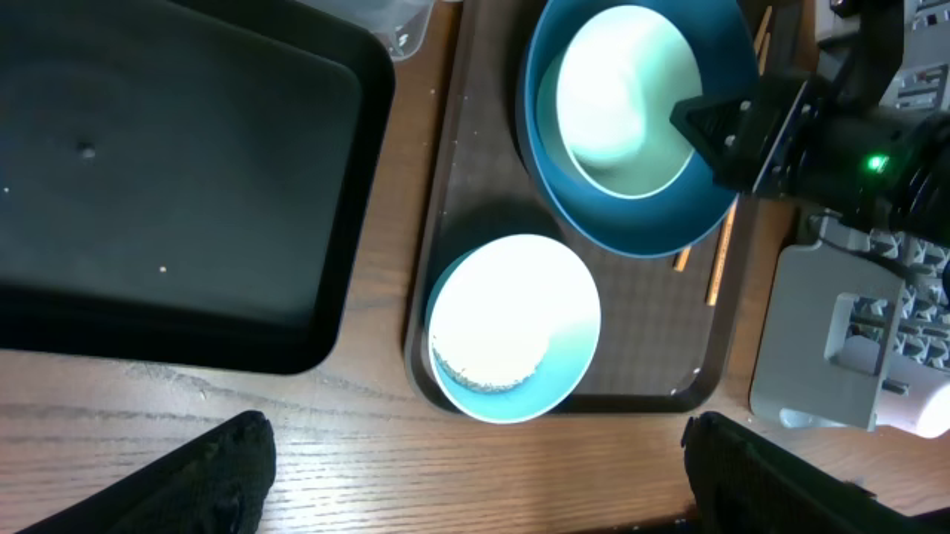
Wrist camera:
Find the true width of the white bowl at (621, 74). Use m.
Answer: Approx. 0.113 metres
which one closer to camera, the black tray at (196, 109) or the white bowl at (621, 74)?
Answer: The black tray
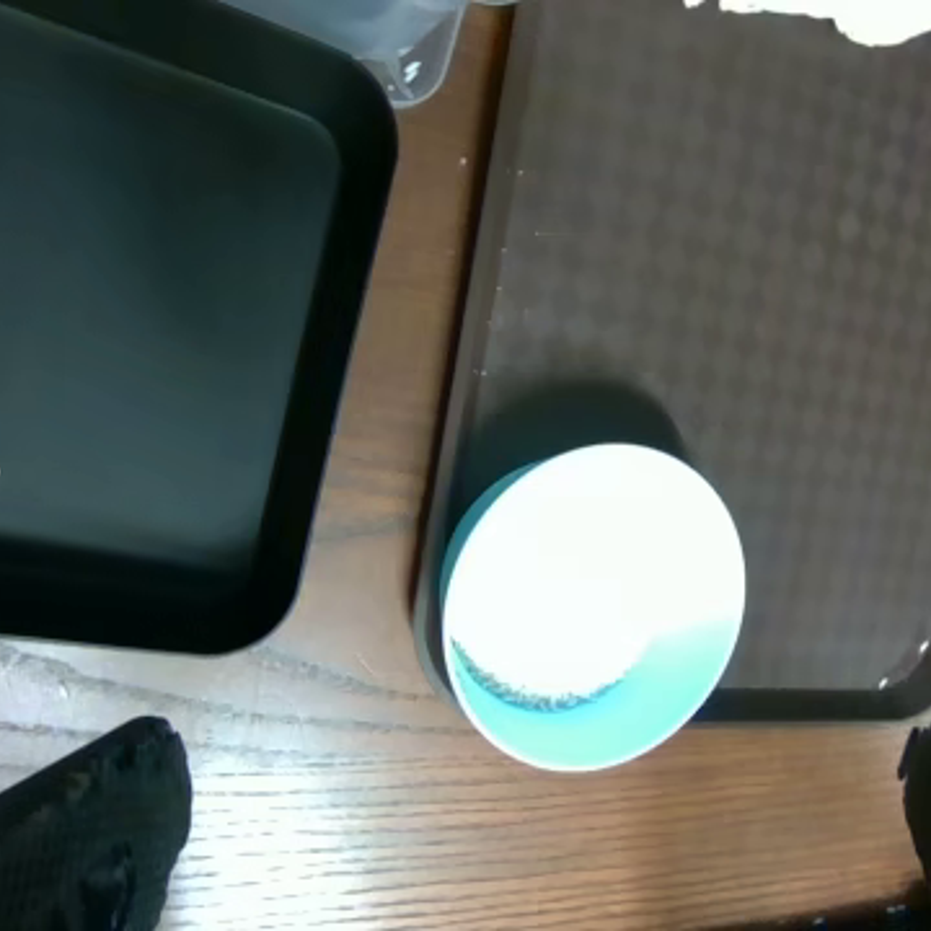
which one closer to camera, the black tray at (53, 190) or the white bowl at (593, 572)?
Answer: The black tray
